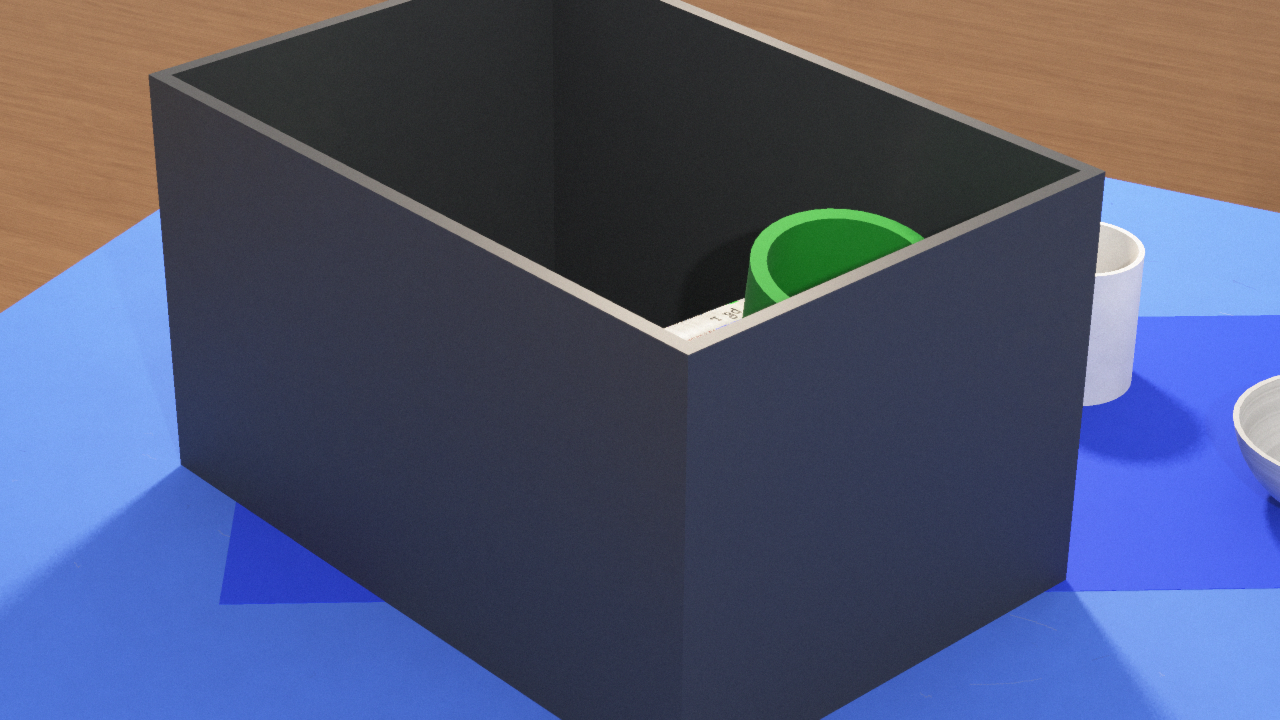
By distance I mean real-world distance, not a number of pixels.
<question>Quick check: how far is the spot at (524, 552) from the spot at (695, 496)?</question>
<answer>13 cm</answer>
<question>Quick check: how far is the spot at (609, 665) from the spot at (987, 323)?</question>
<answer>23 cm</answer>
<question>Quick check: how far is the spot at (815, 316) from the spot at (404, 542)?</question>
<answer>27 cm</answer>
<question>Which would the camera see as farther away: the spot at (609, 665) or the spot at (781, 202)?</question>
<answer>the spot at (781, 202)</answer>
